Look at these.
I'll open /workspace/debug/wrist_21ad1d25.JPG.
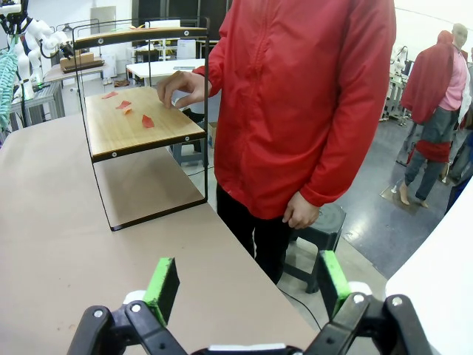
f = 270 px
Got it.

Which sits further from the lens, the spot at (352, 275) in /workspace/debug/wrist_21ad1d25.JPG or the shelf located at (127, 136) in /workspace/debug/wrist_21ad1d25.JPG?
The spot at (352, 275) in /workspace/debug/wrist_21ad1d25.JPG
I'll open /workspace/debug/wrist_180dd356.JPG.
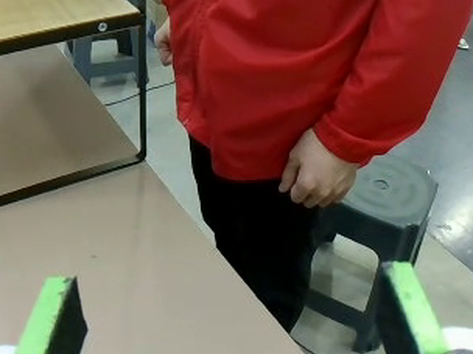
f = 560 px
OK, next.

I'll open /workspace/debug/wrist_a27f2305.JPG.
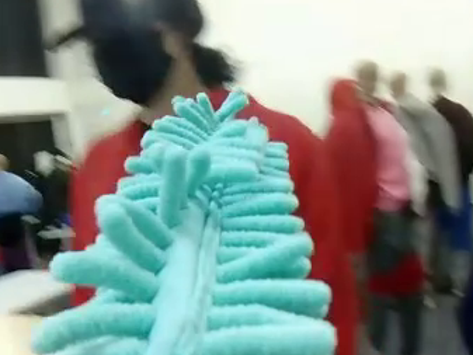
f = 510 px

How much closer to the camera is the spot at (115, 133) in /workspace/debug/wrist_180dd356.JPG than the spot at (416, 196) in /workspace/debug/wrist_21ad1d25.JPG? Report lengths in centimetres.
153.1 cm
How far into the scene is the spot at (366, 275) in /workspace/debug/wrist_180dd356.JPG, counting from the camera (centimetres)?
Approx. 154.8 cm
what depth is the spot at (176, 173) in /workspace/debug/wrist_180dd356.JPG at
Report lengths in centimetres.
Approx. 188.0 cm
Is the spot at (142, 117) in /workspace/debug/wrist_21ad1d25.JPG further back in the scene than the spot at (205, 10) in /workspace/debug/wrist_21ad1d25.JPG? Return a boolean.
False
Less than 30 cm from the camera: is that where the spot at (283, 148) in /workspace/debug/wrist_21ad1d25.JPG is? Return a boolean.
False
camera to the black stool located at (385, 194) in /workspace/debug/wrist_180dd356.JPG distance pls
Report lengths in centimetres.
Approx. 127.1 cm
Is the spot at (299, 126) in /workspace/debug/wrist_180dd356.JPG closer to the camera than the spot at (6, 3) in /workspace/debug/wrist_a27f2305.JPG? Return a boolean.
True
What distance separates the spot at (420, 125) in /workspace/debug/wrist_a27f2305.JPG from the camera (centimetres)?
Approx. 311.9 cm
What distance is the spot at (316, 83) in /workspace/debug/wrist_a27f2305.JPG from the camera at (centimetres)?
Approx. 595.7 cm
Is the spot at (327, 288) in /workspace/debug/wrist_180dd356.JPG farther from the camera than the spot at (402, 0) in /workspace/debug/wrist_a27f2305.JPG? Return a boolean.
False
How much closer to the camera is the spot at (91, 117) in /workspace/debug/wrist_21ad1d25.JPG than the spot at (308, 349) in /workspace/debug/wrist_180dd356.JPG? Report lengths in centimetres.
89.2 cm
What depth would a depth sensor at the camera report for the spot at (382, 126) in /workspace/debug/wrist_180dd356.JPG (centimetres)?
Approx. 58.8 cm
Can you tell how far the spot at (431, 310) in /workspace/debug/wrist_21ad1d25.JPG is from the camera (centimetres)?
Approx. 34.2 cm
